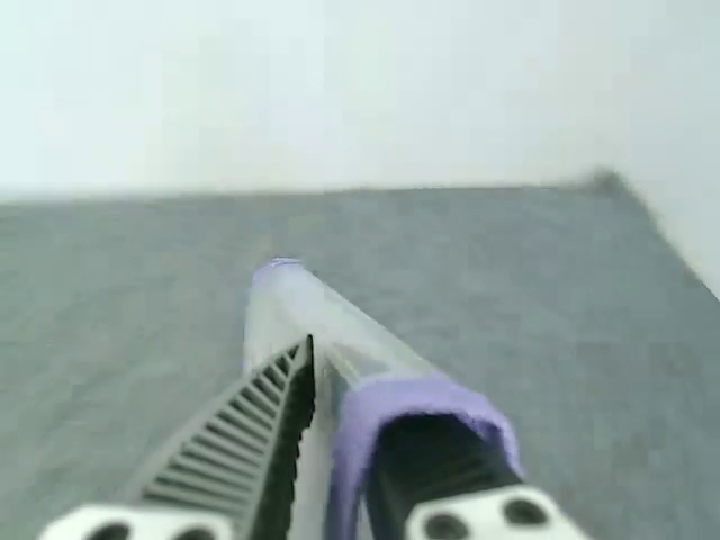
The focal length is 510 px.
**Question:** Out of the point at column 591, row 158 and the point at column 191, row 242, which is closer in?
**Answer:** Of the point at column 191, row 242 and the point at column 591, row 158, the one nearer the lens is the point at column 191, row 242.

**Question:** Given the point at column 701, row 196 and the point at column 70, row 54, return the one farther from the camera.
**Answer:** As for the point at column 701, row 196 and the point at column 70, row 54, the farther away is the point at column 701, row 196.

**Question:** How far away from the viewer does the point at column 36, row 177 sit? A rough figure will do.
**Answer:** The camera is separated from the point at column 36, row 177 by 389 mm.

